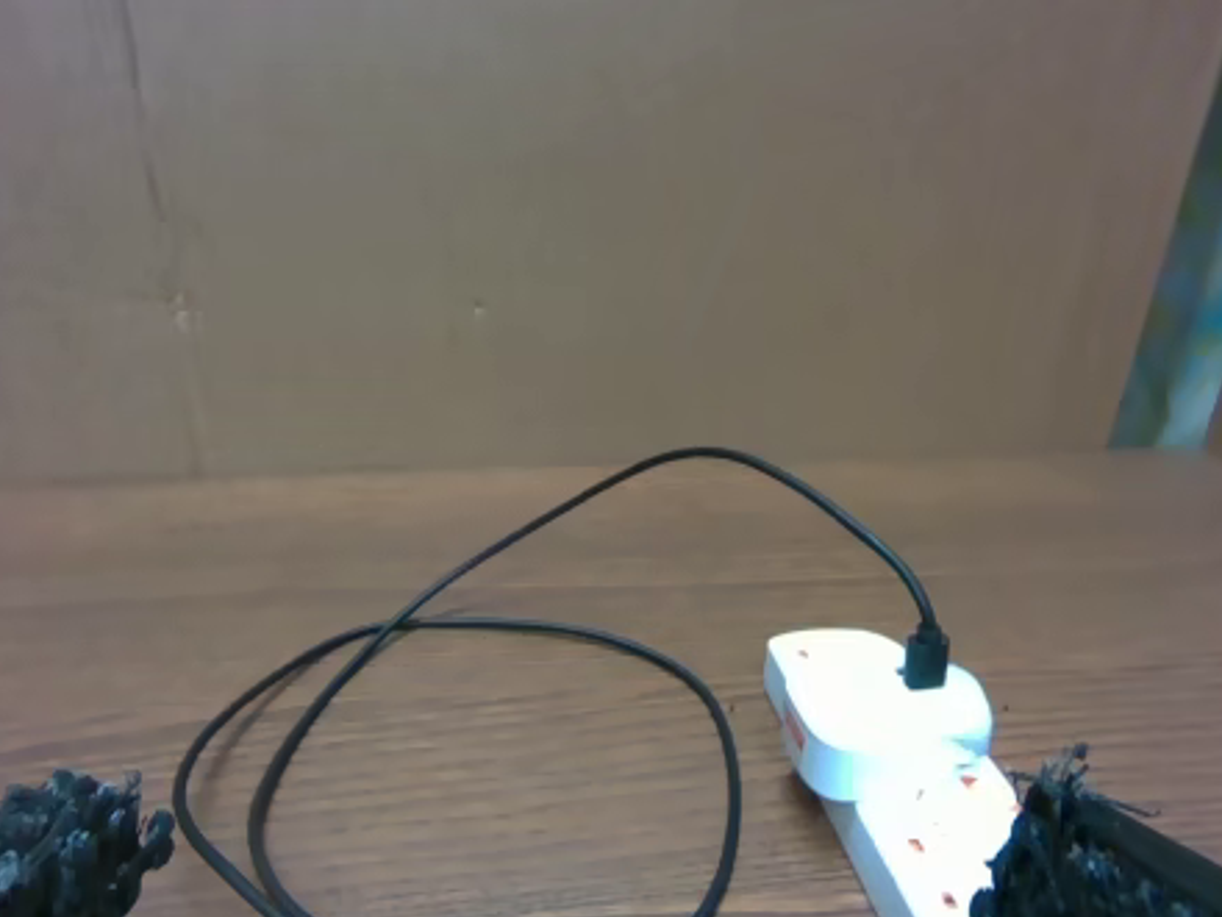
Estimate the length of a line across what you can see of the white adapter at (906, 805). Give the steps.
Real span ≈ 6.0 cm
Edges: (840, 839), (991, 763)
Span in pixels = √((991 - 840)² + (839 - 763)²) = 169 px
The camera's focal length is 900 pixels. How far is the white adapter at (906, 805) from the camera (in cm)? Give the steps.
Distance = focal length × real span / span in pixels = 900 × 6.0 / 169 = 32.0 cm
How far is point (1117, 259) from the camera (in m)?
0.622
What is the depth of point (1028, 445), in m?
0.675
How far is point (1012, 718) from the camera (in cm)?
39.5
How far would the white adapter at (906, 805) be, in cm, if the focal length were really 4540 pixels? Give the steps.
Distance = focal length × real span / span in pixels = 4540 × 6.0 / 169 = 161.2 cm
